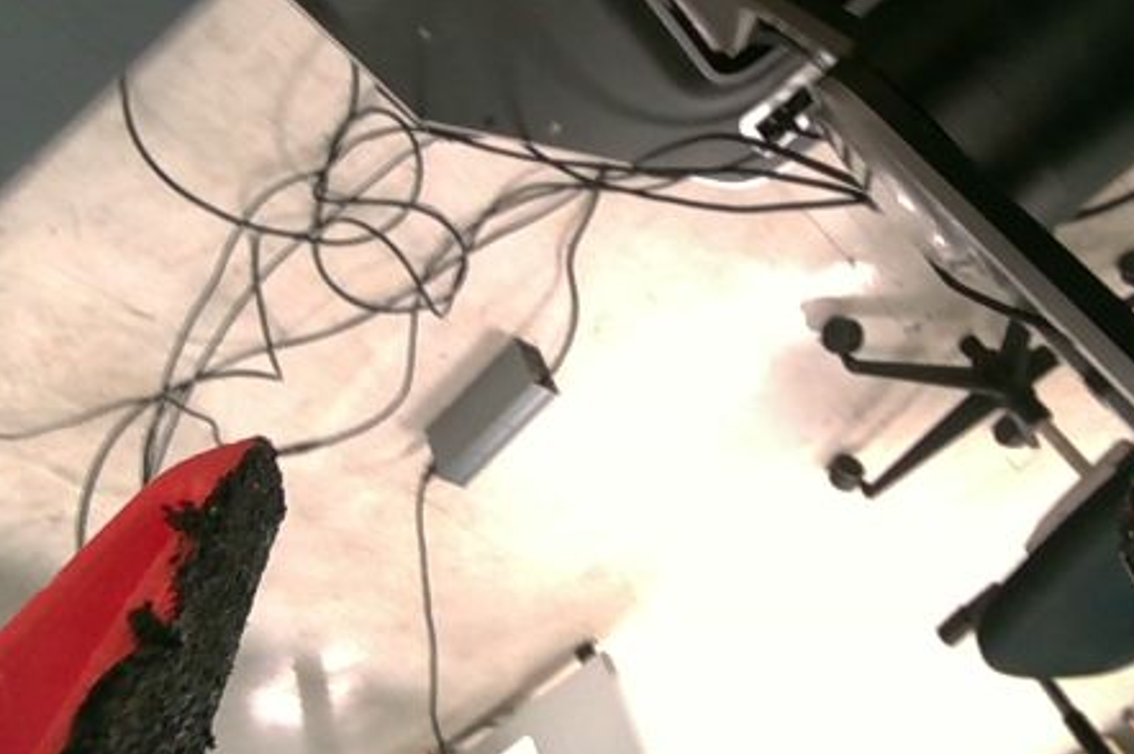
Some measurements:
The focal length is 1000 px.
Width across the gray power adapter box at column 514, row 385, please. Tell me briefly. Looks like 3.6 inches.
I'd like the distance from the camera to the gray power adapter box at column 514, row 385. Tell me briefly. Estimated at 53.0 inches.
